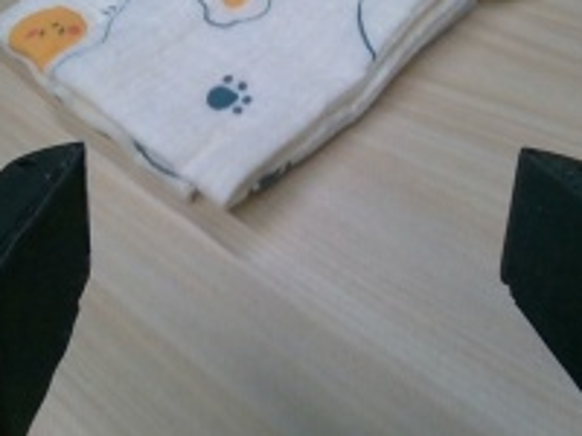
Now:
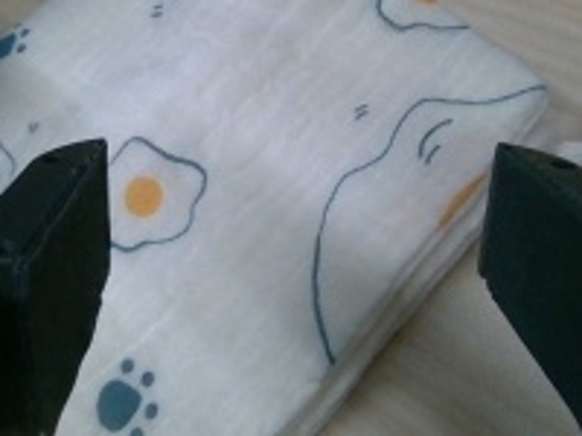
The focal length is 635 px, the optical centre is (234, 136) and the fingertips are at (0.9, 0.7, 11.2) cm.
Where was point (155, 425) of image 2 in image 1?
[250, 105]
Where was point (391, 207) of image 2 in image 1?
out of view
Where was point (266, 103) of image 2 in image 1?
out of view
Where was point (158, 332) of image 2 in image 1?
[249, 62]
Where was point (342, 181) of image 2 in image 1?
out of view
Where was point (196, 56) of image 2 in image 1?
out of view
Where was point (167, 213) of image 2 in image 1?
[252, 4]
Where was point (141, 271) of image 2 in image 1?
[234, 35]
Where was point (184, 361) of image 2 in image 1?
[268, 73]
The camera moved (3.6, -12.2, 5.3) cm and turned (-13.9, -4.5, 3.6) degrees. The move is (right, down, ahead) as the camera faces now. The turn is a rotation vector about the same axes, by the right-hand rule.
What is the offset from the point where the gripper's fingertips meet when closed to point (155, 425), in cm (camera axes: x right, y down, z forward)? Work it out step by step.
Match in image 1: (250, 105)
Lens distortion: small
Without the rotation = (250, 105) rotated by (13.9, 4.5, -3.6) degrees = (295, -58)
Parallax in y = -58 - 425 = -483 px
Pixels from centre = -58 - 136 = -194 px
Depth = (focal length * move down - pixels from centre * move ahead) / parallax = (635 * (-12.2) - (-194) * 5.3) / (-483) = (-7747 - (-1028.2)) / (-483) = -6718.8 / (-483) = 13.9 cm
Right of the camera = (x - centre x) * depth / focal length = (155 - 234) * 13.9 / 635 = -1.7 cm
Down from the camera = (y - centre y) * depth / focal length = (425 - 136) * 13.9 / 635 = 6.3 cm
From the fingertips = (right, down, depth) - fingertips = (-1.7, 6.3, 13.9) - (0.9, 0.7, 11.2) = (-2.6, 5.6, 2.7) cm
Between the fingers? no
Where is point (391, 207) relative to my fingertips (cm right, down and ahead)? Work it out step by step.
Match in image 1: out of view, so can't triangulate
Estimated depth ~ 13.9 cm
Right of the camera = (x - centre x) * depth / focal length = (391 - 234) * 13.9 / 635 = 3.4 cm
Down from the camera = (y - centre y) * depth / focal length = (207 - 136) * 13.9 / 635 = 1.6 cm
From the fingertips = (right, down, depth) - fingertips = (3.4, 1.6, 13.9) - (0.9, 0.7, 11.2) = (2.5, 0.9, 2.7) cm
Between the fingers? no
